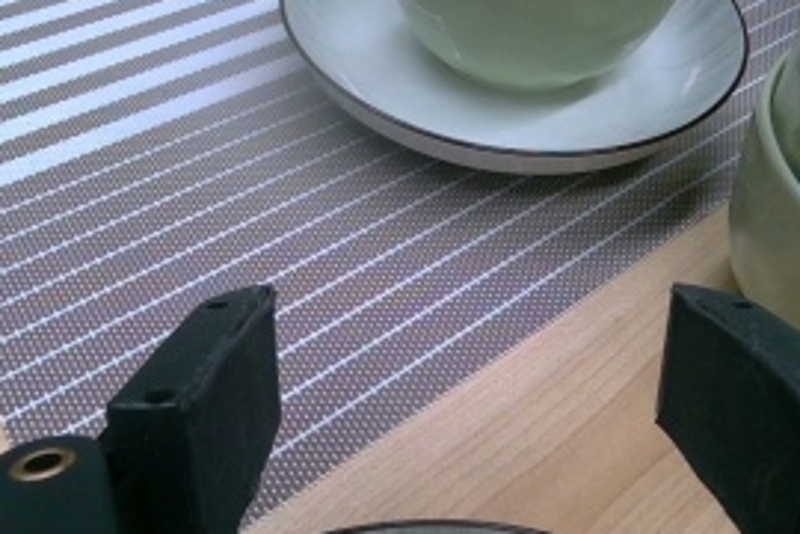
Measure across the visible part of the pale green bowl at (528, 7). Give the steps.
Actual span ≈ 8.9 cm
Opposite edges: (404, 13), (665, 13)
Apparent span = 665 - 404 = 261 px
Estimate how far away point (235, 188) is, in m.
0.23
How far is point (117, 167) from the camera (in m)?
0.23
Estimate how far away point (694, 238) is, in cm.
22.4
